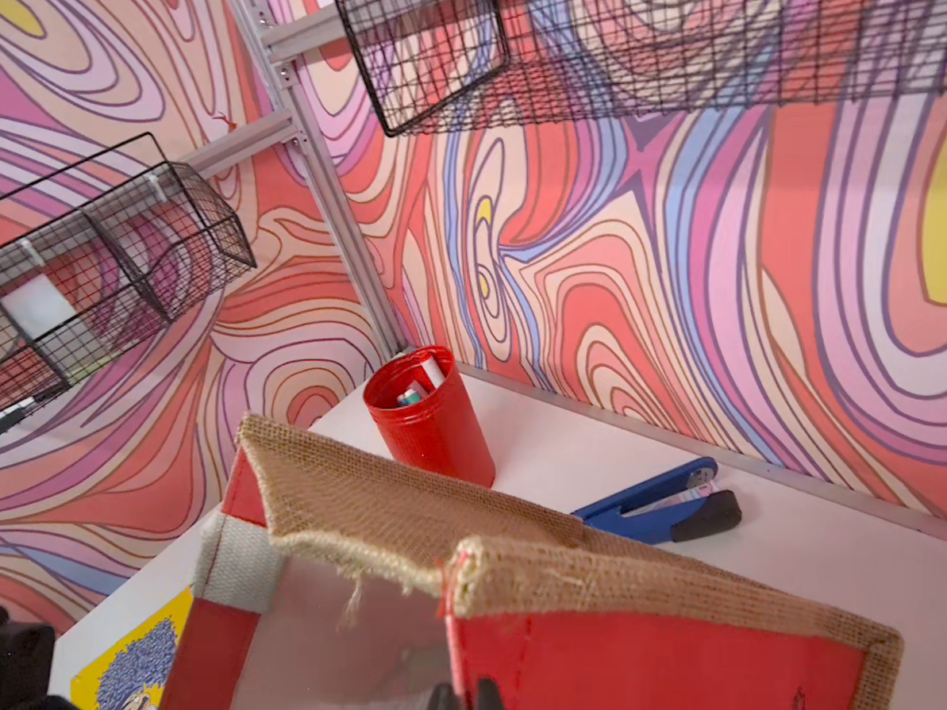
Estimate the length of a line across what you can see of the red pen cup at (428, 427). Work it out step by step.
Real span ≈ 9.9 cm
Opposite edges: (387, 443), (473, 410)
Span in the image = sqrt((473 - 387)^2 + (443 - 410)^2) = 92 px
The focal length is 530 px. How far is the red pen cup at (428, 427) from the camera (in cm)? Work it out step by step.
Depth = focal length * real span / span in the image = 530 * 9.9 / 92 = 57.0 cm
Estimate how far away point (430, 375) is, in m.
0.622
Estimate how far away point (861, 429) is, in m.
0.483
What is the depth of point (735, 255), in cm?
48.1
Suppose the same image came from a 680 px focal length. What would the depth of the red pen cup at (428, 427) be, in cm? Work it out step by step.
Depth = focal length * real span / span in the image = 680 * 9.9 / 92 = 73.2 cm
